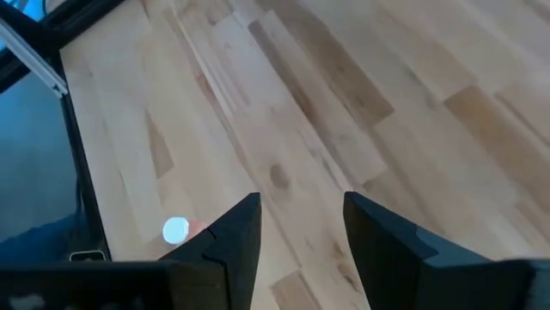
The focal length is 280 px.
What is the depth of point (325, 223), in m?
0.304
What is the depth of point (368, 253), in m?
0.084
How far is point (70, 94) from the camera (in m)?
0.481
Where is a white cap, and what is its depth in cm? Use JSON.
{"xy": [176, 225], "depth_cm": 28.5}
